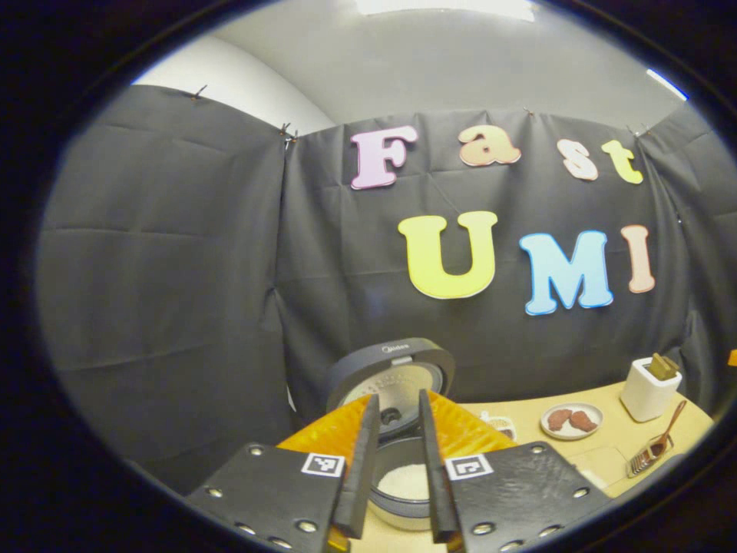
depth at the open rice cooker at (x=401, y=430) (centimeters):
38.0
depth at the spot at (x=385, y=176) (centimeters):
89.0
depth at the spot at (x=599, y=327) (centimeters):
58.9
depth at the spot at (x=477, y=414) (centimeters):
63.2
